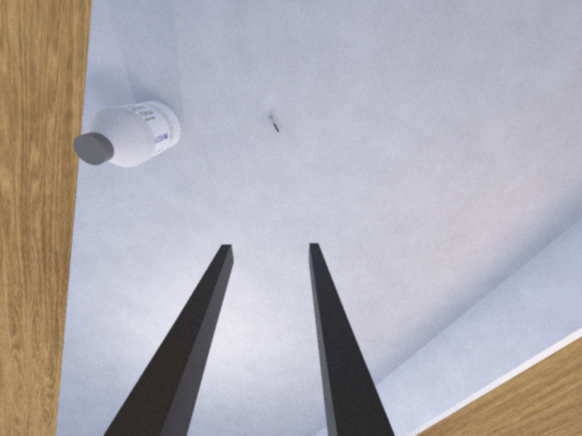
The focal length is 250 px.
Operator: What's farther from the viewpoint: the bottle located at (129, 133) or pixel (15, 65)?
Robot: pixel (15, 65)
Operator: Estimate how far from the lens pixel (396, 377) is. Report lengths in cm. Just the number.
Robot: 69.4
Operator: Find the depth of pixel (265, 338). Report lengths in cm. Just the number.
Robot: 63.8
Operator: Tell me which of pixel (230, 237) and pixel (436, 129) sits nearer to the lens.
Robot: pixel (436, 129)
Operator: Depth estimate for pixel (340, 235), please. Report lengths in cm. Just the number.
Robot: 48.4
